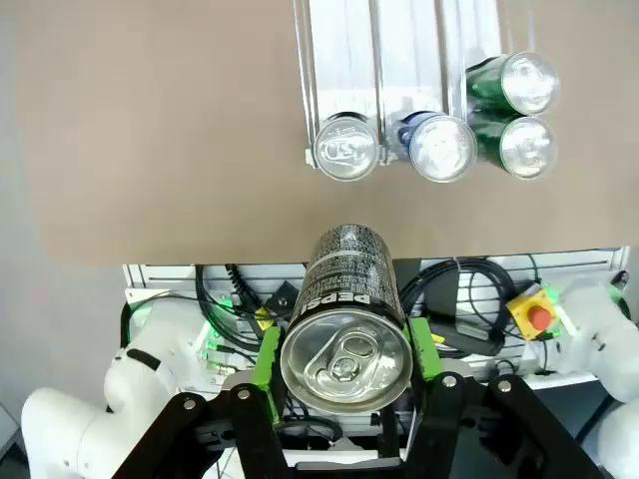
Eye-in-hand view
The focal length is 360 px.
1. Find the depth of the can at pixel [346, 330]. Measure in inches. A rough figure will do. Reply in plain English.
Its depth is about 5 inches.
2. What depth would a depth sensor at the camera report for the spot at [517, 333] (inches)? A rough figure will do. Reply in plain English.
25 inches from the camera.
3. Please determine whether the spot at [210, 87] is closer to the camera than the spot at [25, 305].
yes
